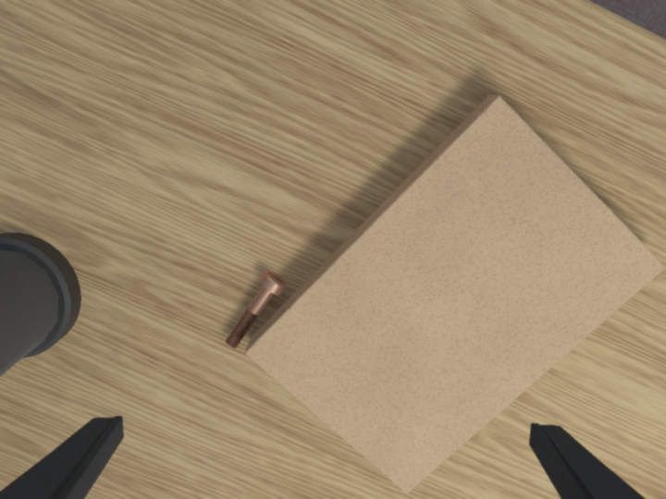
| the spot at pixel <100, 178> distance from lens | 43.0cm |
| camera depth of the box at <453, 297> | 40.9cm |
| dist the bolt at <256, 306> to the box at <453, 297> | 13.6cm |
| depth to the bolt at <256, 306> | 43.4cm |
